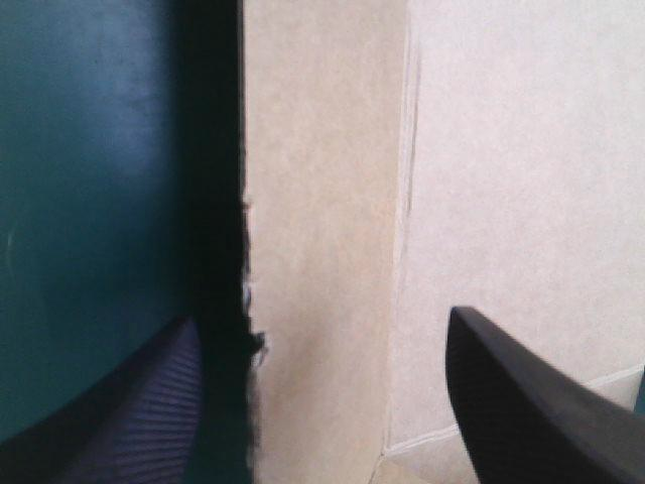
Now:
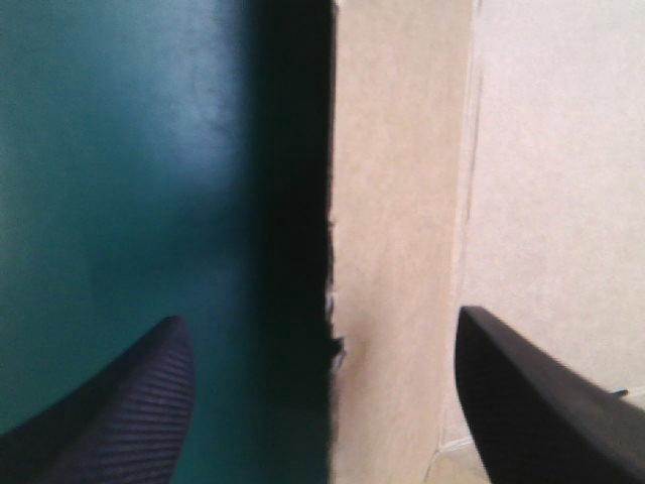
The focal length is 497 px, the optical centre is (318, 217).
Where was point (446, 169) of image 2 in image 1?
[384, 157]
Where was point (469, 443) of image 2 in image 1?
[415, 445]
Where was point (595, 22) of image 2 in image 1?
[532, 11]
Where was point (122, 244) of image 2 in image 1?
[20, 237]
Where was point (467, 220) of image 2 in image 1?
[408, 212]
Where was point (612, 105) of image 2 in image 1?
[550, 96]
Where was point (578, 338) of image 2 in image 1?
[523, 333]
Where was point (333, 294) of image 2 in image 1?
[250, 285]
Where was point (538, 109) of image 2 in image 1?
[478, 98]
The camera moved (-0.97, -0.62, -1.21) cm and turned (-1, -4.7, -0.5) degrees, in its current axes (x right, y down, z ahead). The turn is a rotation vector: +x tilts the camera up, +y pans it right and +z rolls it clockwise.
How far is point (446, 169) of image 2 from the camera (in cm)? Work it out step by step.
In image 1: (384, 157)
Lens distortion: small
Without the rotation = (384, 157) rotated by (1, 4.7, 0.5) degrees = (427, 148)
Shift in y = 148 - 169 = -21 px
Pixels from centre = 148 - 217 = -69 px
Depth = (focal length * move down - pixels from centre * move ahead) / shift = (497 * (-0.62) - (-69) * (-1.21)) / (-21) = (-308.14 - 83.49) / (-21) = -391.63 / (-21) = 18.6 cm
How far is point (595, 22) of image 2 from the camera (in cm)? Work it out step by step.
In image 1: (532, 11)
Lens distortion: small
Without the rotation = (532, 11) rotated by (1, 4.7, 0.5) degrees = (586, -6)
Shift in y = -6 - 22 = -28 px
Pixels from centre = -6 - 217 = -223 px
Depth = (focal length * move down - pixels from centre * move ahead) / shift = (497 * (-0.62) - (-223) * (-1.21)) / (-28) = (-308.14 - 269.83) / (-28) = -577.97 / (-28) = 20.6 cm
